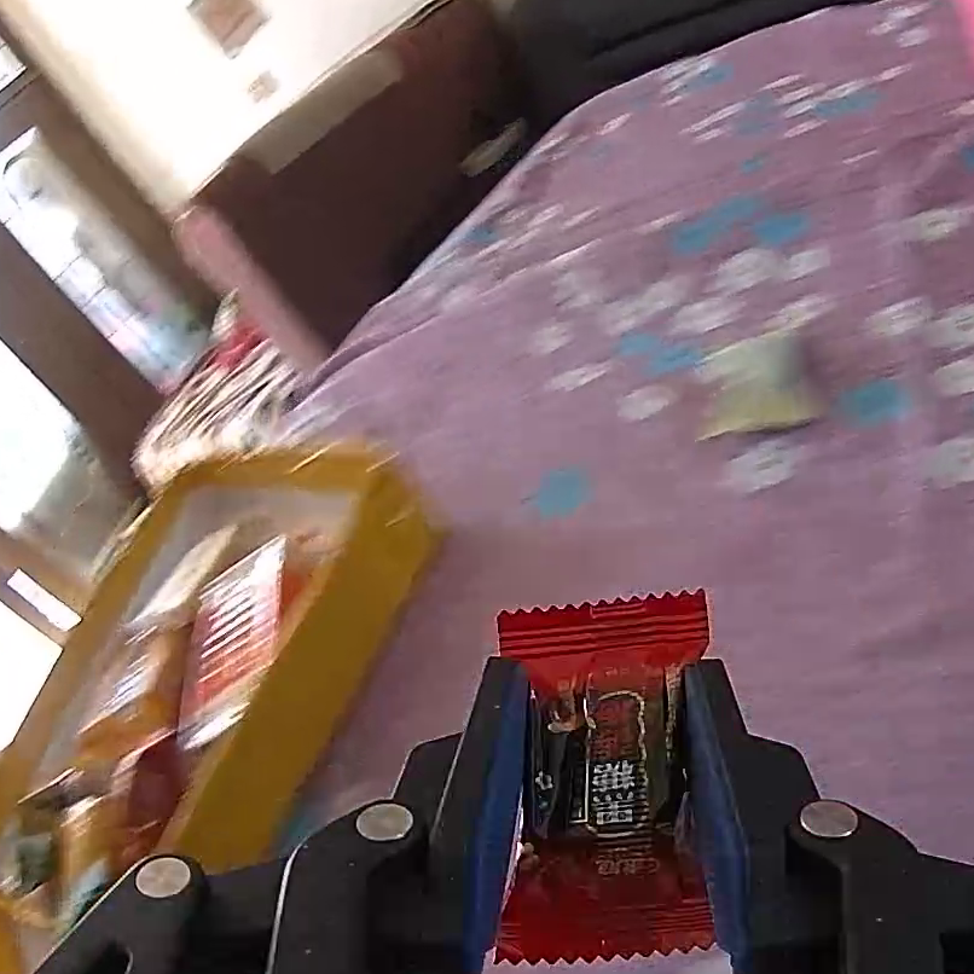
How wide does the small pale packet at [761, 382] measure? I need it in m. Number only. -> 0.038
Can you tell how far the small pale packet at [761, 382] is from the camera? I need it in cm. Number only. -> 27.1
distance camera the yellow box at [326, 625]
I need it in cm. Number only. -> 26.5
